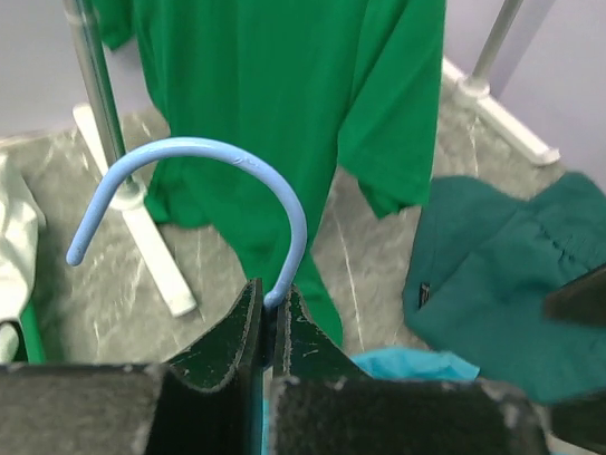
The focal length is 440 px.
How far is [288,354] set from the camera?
8.5 centimetres

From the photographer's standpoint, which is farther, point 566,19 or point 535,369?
point 566,19

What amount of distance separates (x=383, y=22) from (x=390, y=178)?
10.3 centimetres

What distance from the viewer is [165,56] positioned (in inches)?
18.11

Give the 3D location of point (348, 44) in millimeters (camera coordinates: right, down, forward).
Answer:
(30, -120, 289)

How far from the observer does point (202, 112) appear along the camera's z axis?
47.7 cm

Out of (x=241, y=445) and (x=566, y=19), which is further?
(x=566, y=19)

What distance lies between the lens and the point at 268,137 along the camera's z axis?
0.404 m

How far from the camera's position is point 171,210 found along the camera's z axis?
0.560m

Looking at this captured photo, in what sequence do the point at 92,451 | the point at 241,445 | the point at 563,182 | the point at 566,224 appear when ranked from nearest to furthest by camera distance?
the point at 92,451
the point at 241,445
the point at 566,224
the point at 563,182

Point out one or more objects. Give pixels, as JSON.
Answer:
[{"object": "hanger", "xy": [207, 154]}]

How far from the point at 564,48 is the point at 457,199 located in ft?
0.994

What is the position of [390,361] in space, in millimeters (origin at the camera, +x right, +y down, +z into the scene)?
(91, 140, 452)

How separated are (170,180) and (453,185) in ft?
1.289

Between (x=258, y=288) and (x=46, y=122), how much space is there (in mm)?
638

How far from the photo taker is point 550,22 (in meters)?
0.673

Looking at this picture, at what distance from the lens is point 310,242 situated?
0.449m

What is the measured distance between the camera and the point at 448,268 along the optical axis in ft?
1.789
